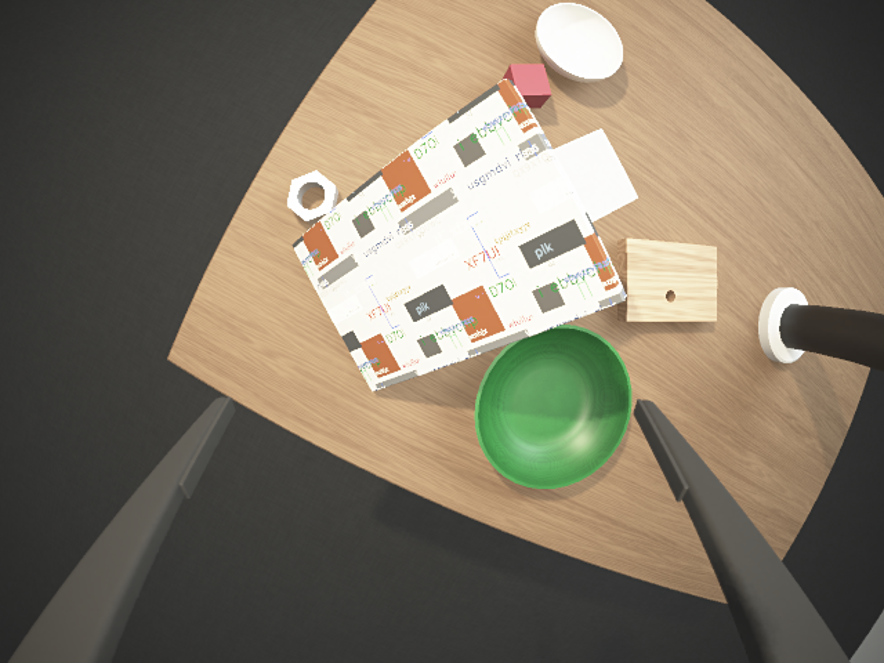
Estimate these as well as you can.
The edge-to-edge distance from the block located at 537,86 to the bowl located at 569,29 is 1.1 centimeters.
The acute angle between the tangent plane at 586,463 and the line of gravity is 35 deg.
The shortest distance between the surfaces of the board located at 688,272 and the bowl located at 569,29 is 15.5 centimeters.
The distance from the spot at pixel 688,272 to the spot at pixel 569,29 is 27.7 centimeters.
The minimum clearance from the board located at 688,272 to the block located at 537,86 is 14.7 centimeters.
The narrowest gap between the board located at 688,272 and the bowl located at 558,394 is 3.5 centimeters.
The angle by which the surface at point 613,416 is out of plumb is 38 deg.
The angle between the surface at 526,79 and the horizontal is 0 deg.
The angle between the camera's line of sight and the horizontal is 82 deg.
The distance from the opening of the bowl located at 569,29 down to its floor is 2.7 centimeters.
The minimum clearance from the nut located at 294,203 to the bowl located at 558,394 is 18.2 centimeters.
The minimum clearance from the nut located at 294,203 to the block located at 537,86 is 17.6 centimeters.
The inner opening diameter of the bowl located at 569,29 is 8.8 centimeters.
